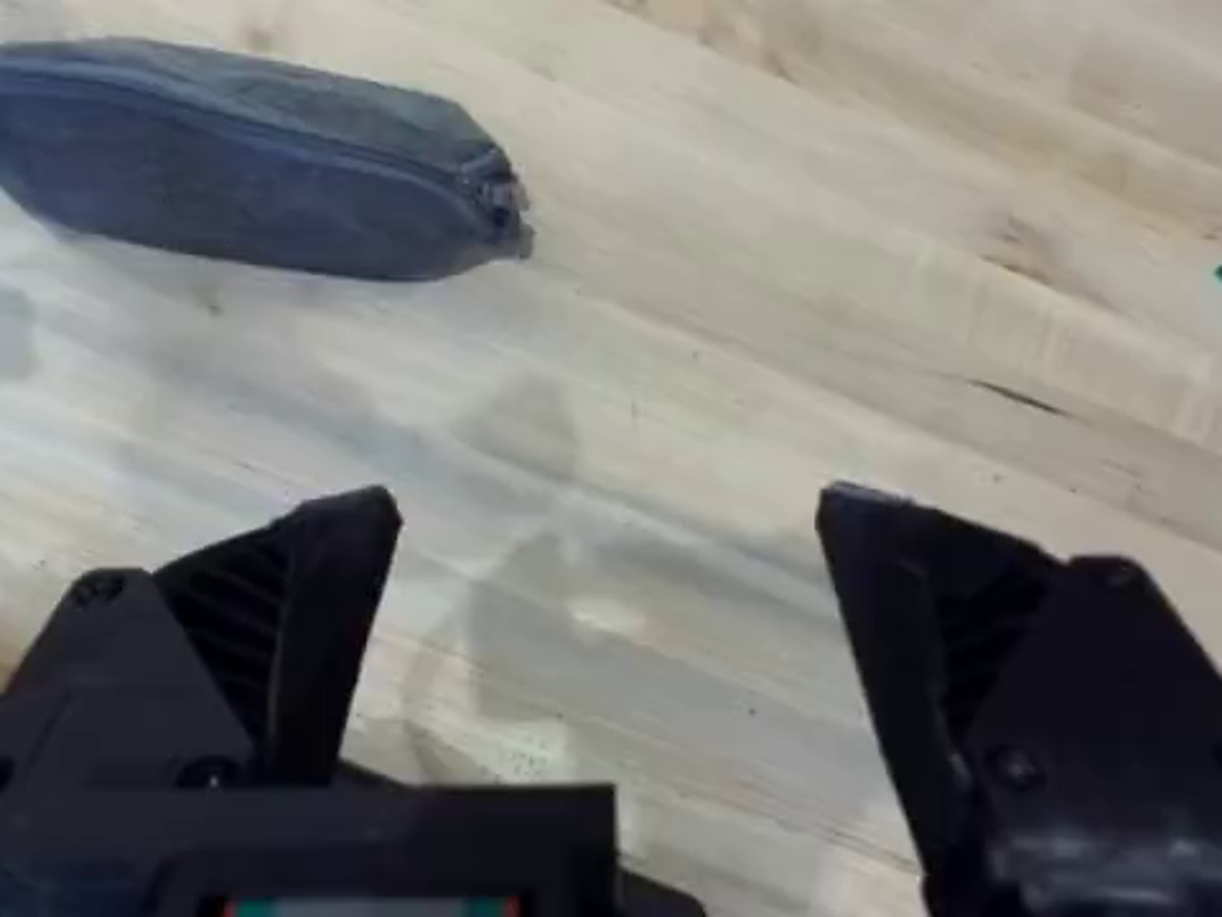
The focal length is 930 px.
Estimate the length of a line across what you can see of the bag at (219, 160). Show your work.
True span ~ 8.9 cm
Edge pixels: (204, 255), (237, 57)
Apparent span = sqrt((237 - 204)**2 + (255 - 57)**2) = 201 px
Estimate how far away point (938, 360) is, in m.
0.452
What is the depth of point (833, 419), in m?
0.448
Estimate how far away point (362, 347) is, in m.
0.437
